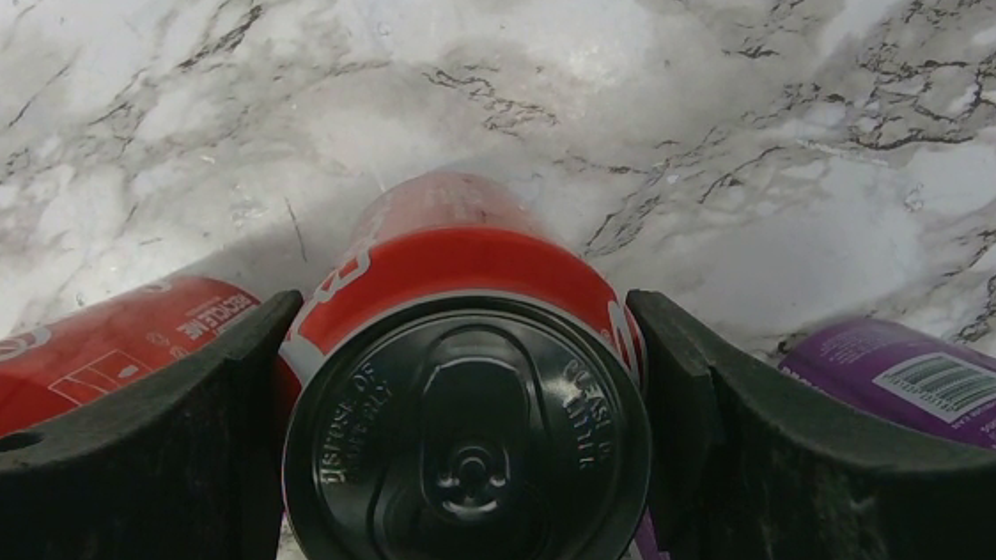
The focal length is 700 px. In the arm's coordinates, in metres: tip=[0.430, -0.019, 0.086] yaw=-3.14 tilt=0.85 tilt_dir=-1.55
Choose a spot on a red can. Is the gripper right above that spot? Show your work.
Red can: at (32, 376)
Where the gripper would land: (471, 305)
Error right in the image ≈ -0.096 m
Error up in the image ≈ -0.016 m
Image right, in the arm's axes = (cos(yaw), sin(yaw)) = (cos(-3.14), sin(-3.14)) = (-1.000, -0.002)
Image up, in the arm's axes = (-sin(yaw), cos(yaw)) = (0.002, -1.000)
Move = error right · image right + error up · image up = -0.096 · (-1.000, -0.002) + (-0.016) · (0.002, -1.000) = (0.096, 0.016) m
Goal = tip + move = (0.430, -0.019) + (0.096, 0.016) = (0.526, -0.003) m
Distance to move = √(0.096² + 0.016²) = 0.097 m
Lined up (within 0.02 m)? 0.097 ≥ 0.02, so no
